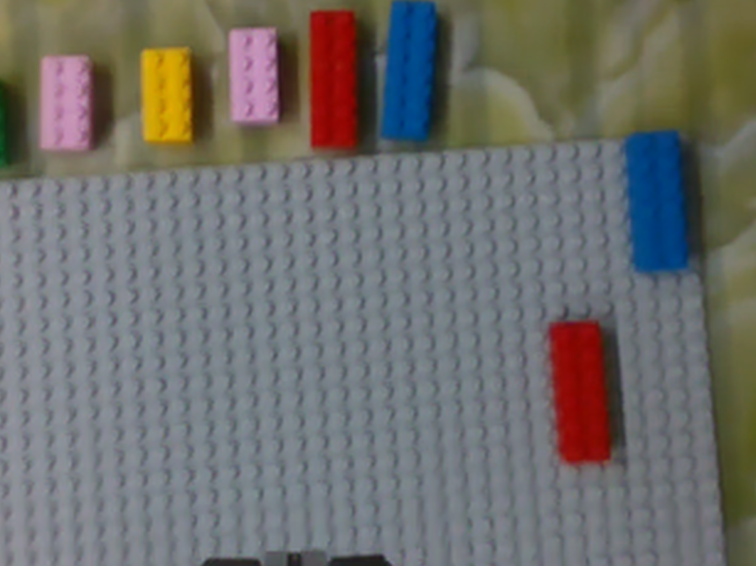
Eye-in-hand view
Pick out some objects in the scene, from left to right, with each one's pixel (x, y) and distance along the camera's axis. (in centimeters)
pink lego brick: [65, 104]; 38.5 cm
yellow lego brick: [166, 72]; 38.6 cm
purple lego brick: [252, 52]; 38.8 cm
red lego brick: [333, 33]; 38.8 cm
blue lego brick: [410, 77]; 38.9 cm
red lego brick: [579, 387]; 38.1 cm
blue lego brick: [656, 188]; 38.5 cm

